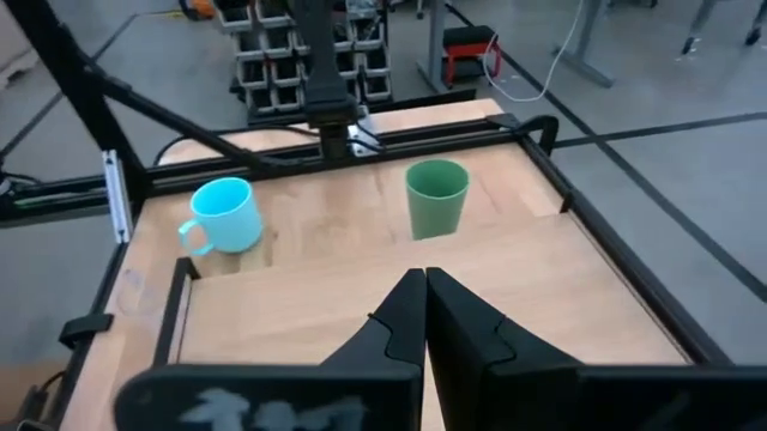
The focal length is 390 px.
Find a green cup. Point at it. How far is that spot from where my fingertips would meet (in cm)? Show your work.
Where the fingertips would meet: at (422, 283), depth ≈ 10.9 cm
Green cup: at (438, 177), depth ≈ 53.8 cm
Ahead = object depth - fingertip depth = 53.8 - 10.9 = 42.9 cm
Right of the fingertips ≈ 6.3 cm
Down from the fingertips ≈ -7.3 cm
Total distance = √(ahead² + right² + down²) = √(42.9² + 6.3² + (-7.3)²) = 44.0 cm
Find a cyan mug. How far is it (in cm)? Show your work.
Position in the image: (213, 198)
Opposite edges: (217, 180), (222, 251)
Size in the image = √((222 - 217)² + (251 - 180)²) = 71 px
Real size ≈ 10.5 cm
Distance from the camera = focal length × real size / size in the image = 390 × 10.5 / 71 = 57.7 cm
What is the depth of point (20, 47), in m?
3.190
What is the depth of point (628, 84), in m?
2.645
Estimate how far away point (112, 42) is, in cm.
365.2
